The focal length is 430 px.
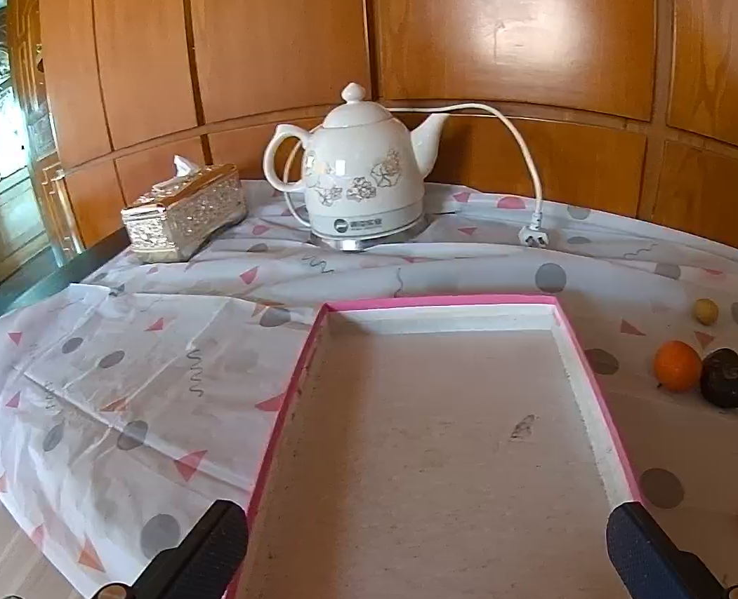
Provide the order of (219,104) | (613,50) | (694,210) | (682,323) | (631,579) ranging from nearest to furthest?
(631,579) → (682,323) → (613,50) → (694,210) → (219,104)

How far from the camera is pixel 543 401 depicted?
0.852 feet

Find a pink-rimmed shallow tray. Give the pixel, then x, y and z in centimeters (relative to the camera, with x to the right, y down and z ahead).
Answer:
(598, 407), at (13.0, 5.8, 21.4)

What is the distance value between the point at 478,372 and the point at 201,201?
1.612ft

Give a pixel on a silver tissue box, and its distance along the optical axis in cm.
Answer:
[182,219], 57.6 cm

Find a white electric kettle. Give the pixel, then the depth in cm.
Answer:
(359, 183), 47.9 cm

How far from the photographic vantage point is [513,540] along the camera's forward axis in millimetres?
179

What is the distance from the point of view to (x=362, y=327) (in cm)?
35.0

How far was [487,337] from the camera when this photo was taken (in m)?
0.328

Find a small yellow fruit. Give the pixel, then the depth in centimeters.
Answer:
(705,310), 32.5 centimeters

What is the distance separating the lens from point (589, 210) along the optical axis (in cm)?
49.7

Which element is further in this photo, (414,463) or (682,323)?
(682,323)

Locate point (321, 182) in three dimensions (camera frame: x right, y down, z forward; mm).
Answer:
(-58, -139, 495)

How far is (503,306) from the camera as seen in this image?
329 mm

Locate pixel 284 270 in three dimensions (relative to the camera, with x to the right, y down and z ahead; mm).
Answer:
(-95, -34, 481)

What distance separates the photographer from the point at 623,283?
37.1cm

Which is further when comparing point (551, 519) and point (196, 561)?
point (551, 519)

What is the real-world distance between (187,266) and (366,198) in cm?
25.8

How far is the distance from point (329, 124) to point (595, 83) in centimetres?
33.0

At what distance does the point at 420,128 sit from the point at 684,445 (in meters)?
0.436

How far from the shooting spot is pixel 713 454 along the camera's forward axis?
7.91 inches
